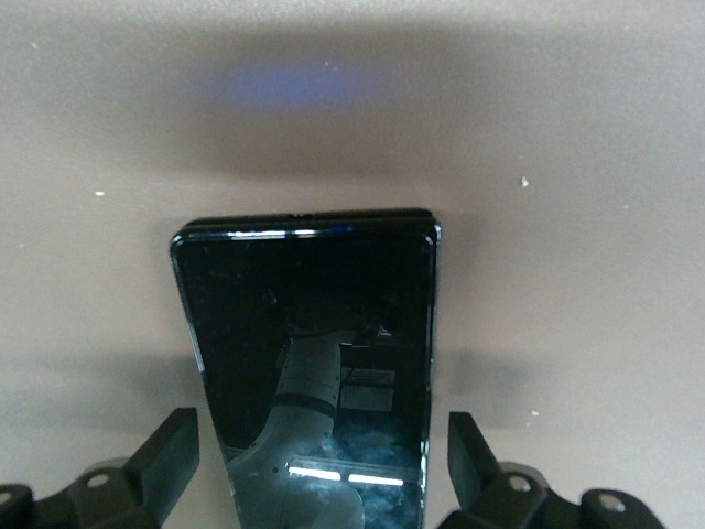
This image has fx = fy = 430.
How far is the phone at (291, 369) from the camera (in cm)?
13.0
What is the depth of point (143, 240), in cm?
11.8
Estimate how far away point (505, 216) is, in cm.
11.6
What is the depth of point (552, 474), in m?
0.168
